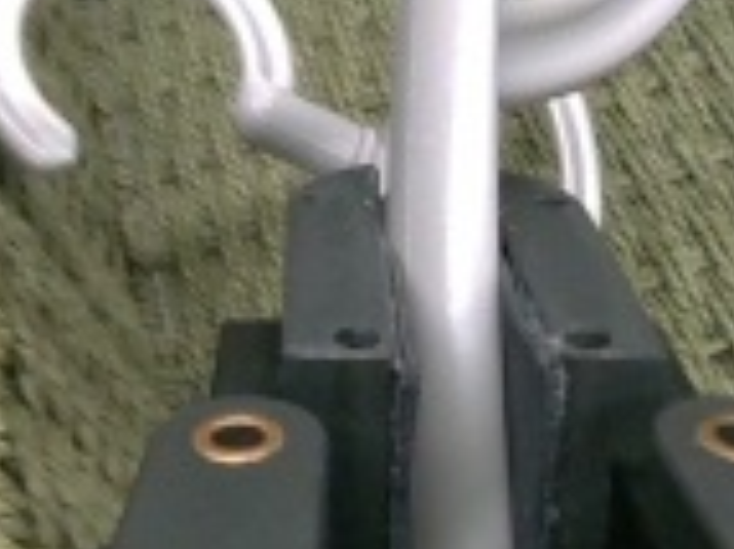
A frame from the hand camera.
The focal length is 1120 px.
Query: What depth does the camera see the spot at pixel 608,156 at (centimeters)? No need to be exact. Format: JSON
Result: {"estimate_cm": 29}
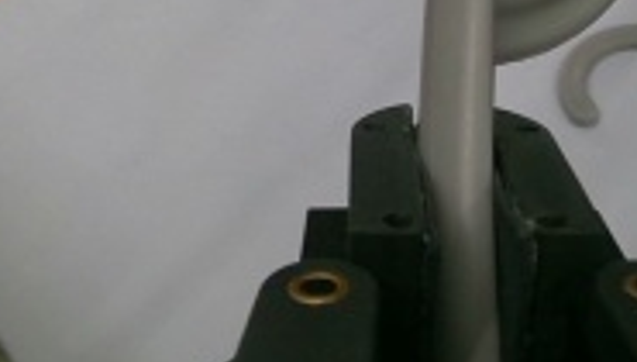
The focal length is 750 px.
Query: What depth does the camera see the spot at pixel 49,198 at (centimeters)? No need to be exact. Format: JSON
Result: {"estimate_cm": 34}
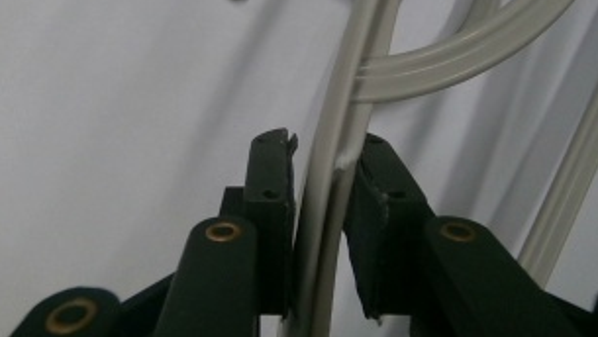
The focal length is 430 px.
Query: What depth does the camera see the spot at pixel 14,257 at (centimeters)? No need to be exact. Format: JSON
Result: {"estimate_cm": 18}
